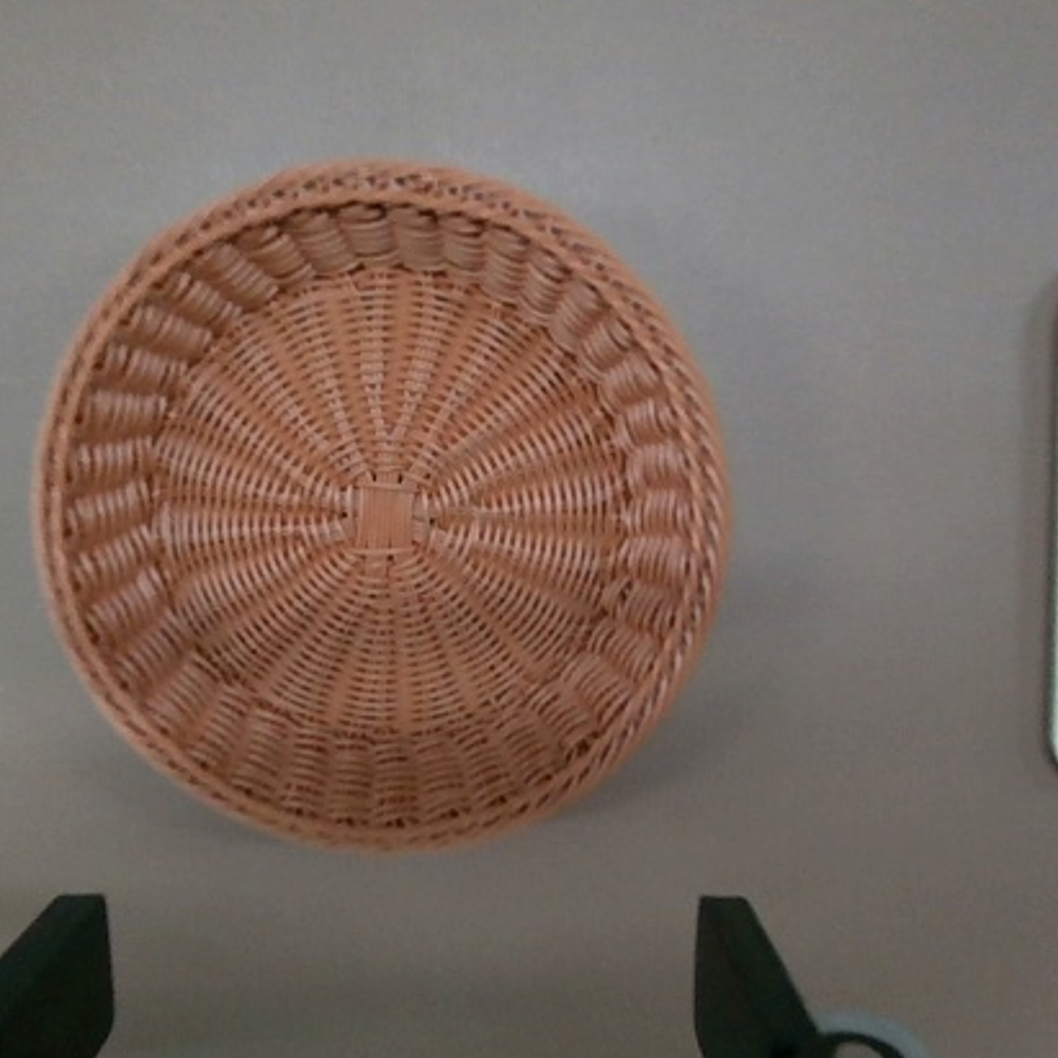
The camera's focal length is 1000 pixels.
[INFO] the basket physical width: 28.7cm.
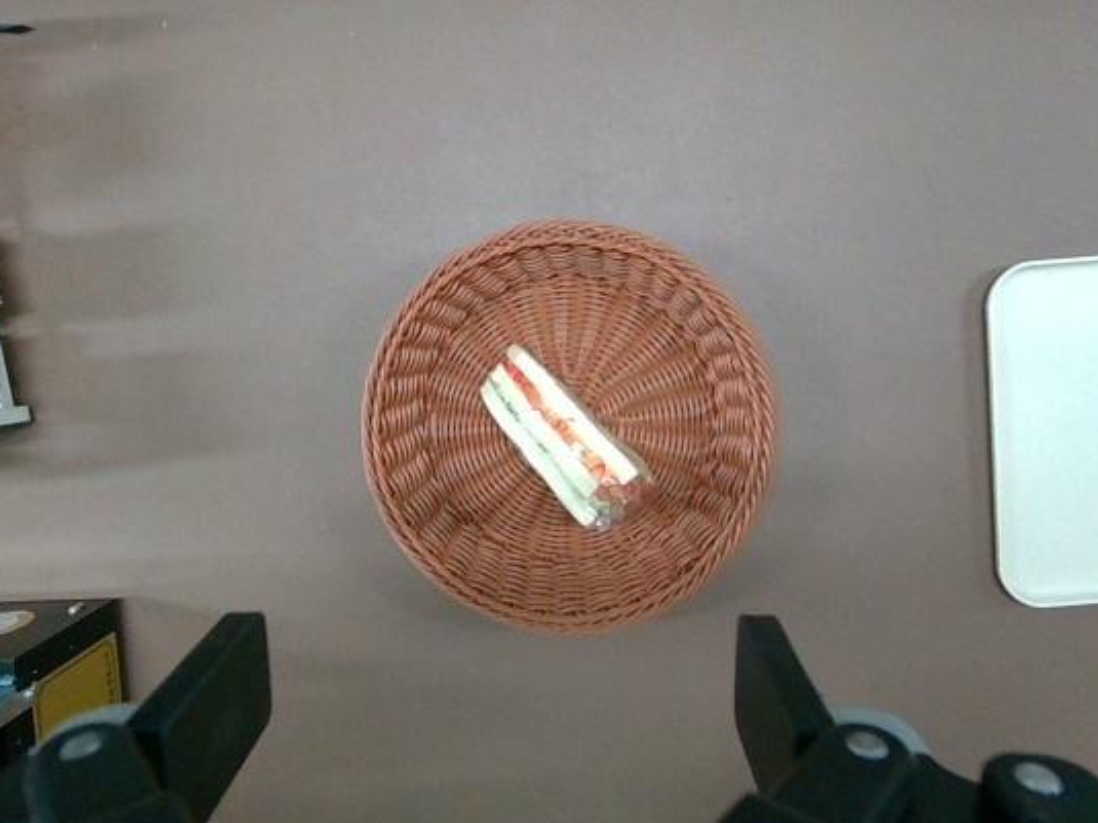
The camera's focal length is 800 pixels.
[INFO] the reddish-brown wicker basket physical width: 29.0cm.
